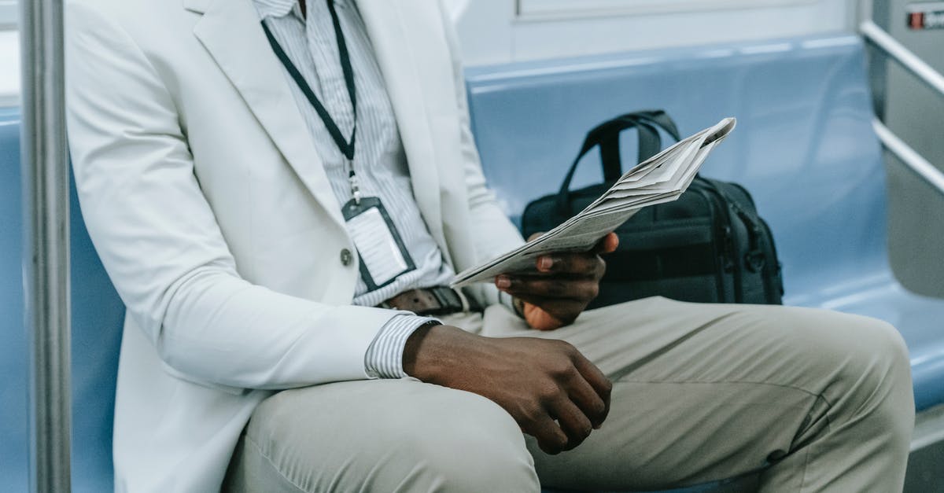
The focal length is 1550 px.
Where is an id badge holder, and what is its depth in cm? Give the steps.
Position in the image: (377, 243)
Edge pixels: (359, 200), (392, 281)
Apparent size = √((392 − 359)² + (281 − 200)²) = 87 px
Real size ≈ 9.6 cm
Depth = focal length × real size ÷ apparent size = 1550 × 9.6 ÷ 87 = 171.0 cm
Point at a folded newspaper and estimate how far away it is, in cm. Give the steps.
Position in the image: (613, 206)
Edge pixels: (451, 285), (735, 123)
Apparent size = √((735 − 451)² + (285 − 123)²) = 327 px
Real size ≈ 30.5 cm
Depth = focal length × real size ÷ apparent size = 1550 × 30.5 ÷ 327 = 144.6 cm
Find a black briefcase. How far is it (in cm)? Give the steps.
Position in the image: (672, 231)
Edge pixels: (566, 174), (782, 288)
Apparent size = √((782 − 566)² + (288 − 174)²) = 244 px
Real size ≈ 31.4 cm
Depth = focal length × real size ÷ apparent size = 1550 × 31.4 ÷ 244 = 199.5 cm
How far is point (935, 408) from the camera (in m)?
2.12
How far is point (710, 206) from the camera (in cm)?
197.4
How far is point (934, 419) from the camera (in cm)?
213.4
